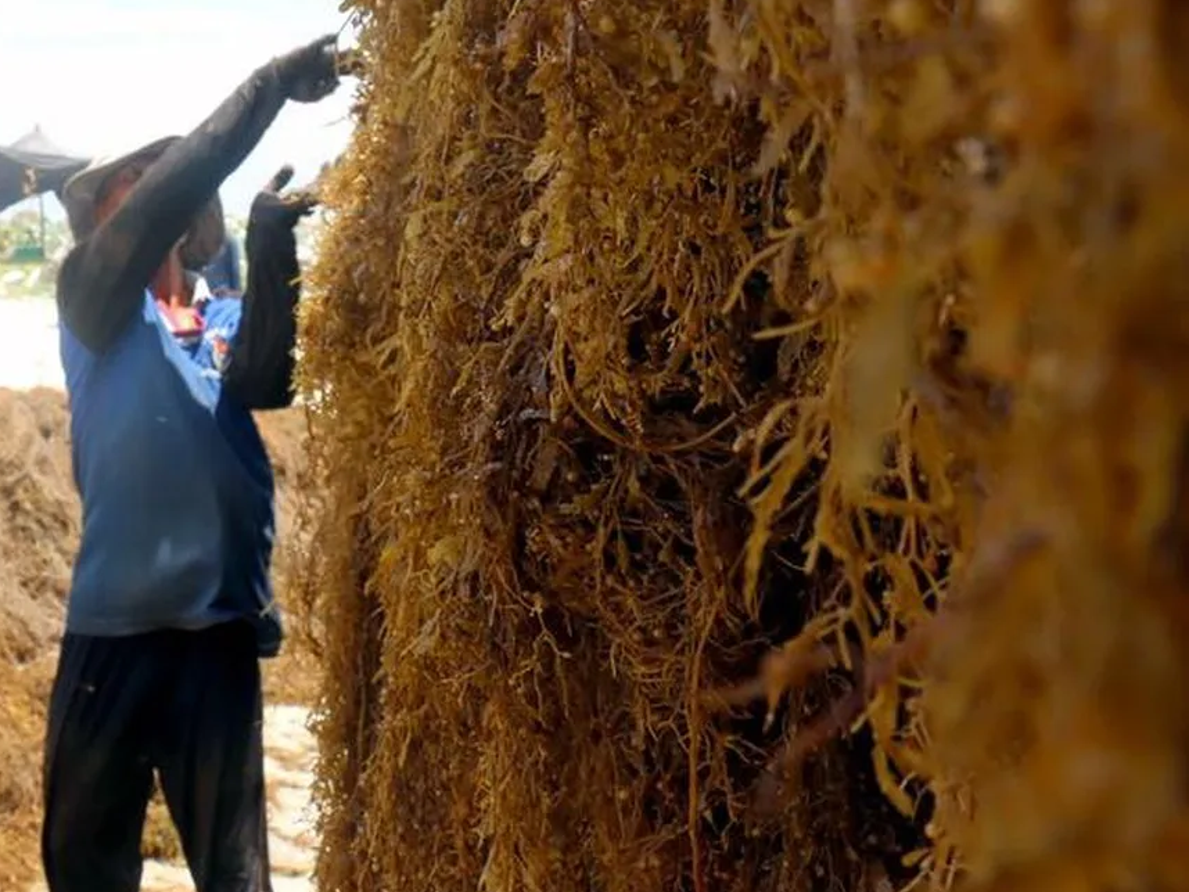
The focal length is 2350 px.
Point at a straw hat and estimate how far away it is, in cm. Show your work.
Position in the image: (100, 176)
Endpoints: (65, 211), (175, 136)
Size in pixels = √((175 − 65)² + (211 − 136)²) = 133 px
True size ≈ 26.0 cm
Depth = focal length × true size ÷ size in pixels = 2350 × 26.0 ÷ 133 = 459.4 cm
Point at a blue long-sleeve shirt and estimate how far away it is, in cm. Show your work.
Position in the image: (175, 400)
Endpoints: (161, 626), (237, 90)
Size in pixels = √((237 − 161)² + (626 − 90)²) = 541 px
True size ≈ 99.9 cm
Depth = focal length × true size ÷ size in pixels = 2350 × 99.9 ÷ 541 = 433.9 cm
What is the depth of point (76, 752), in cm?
425.3
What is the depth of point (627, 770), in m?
2.80
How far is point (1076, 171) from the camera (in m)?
1.97
